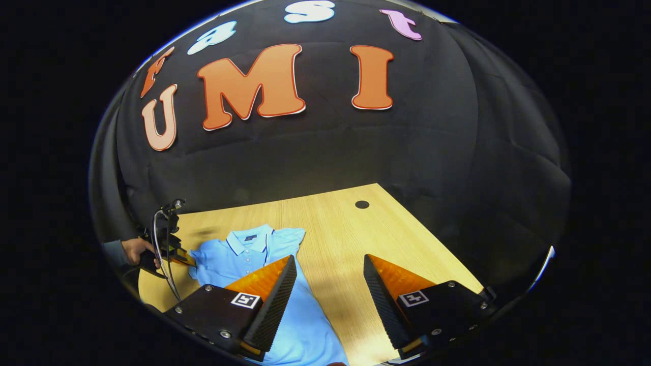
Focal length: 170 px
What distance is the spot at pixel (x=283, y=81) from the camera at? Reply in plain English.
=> Measured from the camera, the spot at pixel (x=283, y=81) is 386 millimetres away.
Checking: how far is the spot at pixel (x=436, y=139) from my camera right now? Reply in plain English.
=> In this image, the depth of the spot at pixel (x=436, y=139) is roughly 530 millimetres.
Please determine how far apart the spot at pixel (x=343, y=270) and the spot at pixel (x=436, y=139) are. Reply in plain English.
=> Taking depth into account, the spot at pixel (x=343, y=270) and the spot at pixel (x=436, y=139) are 633 millimetres apart.
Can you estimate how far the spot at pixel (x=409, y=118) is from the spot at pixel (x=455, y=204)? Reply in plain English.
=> The distance of the spot at pixel (x=455, y=204) from the spot at pixel (x=409, y=118) is about 500 millimetres.
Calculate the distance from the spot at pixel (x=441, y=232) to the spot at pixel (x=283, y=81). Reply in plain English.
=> From the spot at pixel (x=441, y=232) to the spot at pixel (x=283, y=81) it is 1021 millimetres.
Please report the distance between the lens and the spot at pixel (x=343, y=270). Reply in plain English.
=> The estimated depth of the spot at pixel (x=343, y=270) from the camera is 323 millimetres.
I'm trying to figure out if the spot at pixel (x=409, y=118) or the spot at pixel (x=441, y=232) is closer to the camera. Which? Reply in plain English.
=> The spot at pixel (x=409, y=118) and the spot at pixel (x=441, y=232) differ in depth, and the closer of them is the spot at pixel (x=409, y=118).
